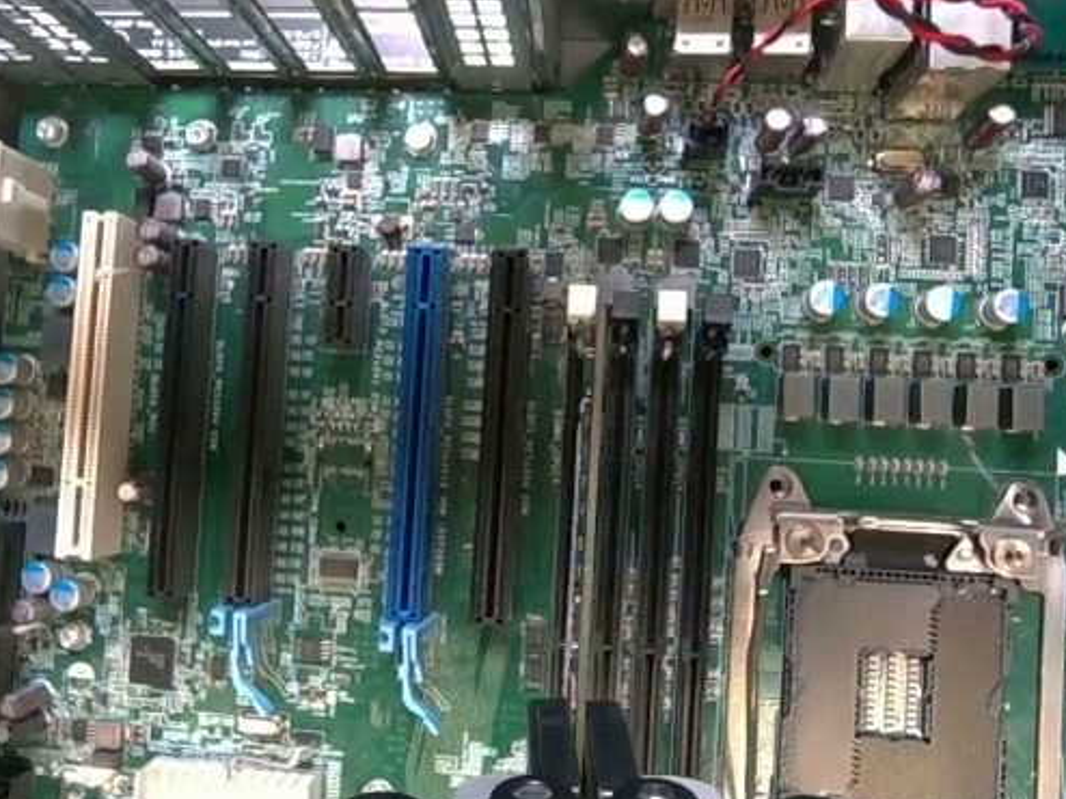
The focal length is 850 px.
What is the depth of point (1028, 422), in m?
0.193
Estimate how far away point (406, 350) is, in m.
0.207
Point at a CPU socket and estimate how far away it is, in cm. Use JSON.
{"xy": [892, 679], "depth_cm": 19.9}
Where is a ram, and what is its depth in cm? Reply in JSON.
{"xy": [579, 527], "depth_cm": 20.7}
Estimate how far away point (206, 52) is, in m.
0.207
